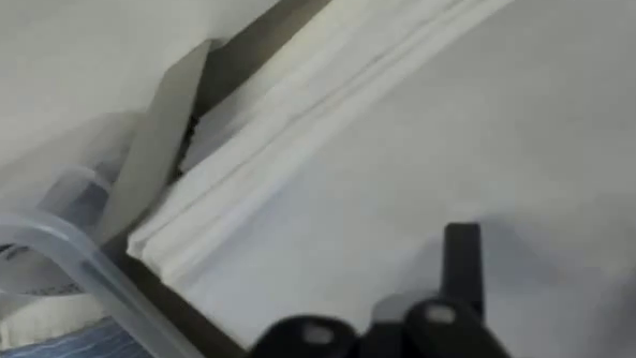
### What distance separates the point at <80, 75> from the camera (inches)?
Its depth is about 11.1 in.

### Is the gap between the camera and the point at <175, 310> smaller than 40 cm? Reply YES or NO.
YES

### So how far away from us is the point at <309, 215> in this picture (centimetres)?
Maybe 17.0 cm.

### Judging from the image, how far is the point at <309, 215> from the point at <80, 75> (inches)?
Estimated: 5.6 in.

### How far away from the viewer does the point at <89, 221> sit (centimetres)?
About 20.1 cm.

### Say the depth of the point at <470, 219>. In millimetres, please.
It's 167 mm away.

